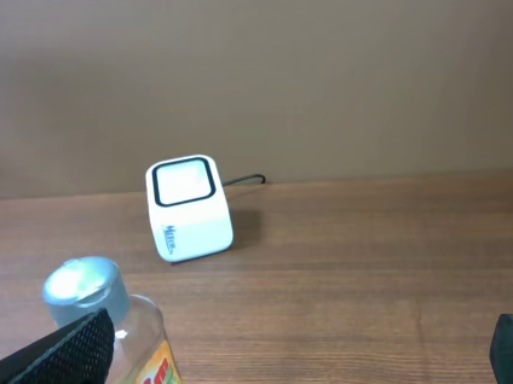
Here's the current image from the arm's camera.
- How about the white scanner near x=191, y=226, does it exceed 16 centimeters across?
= nope
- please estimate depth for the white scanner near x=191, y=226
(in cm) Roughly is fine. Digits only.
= 45
